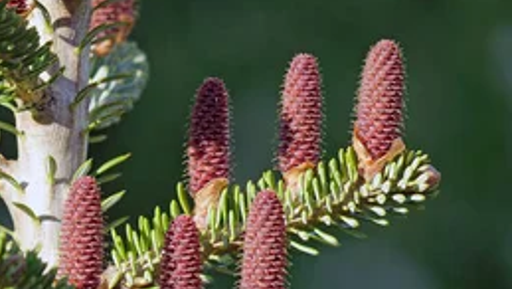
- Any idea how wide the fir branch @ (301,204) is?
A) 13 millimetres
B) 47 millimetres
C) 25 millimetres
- C
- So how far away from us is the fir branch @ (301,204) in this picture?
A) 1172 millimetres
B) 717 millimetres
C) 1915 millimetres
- B
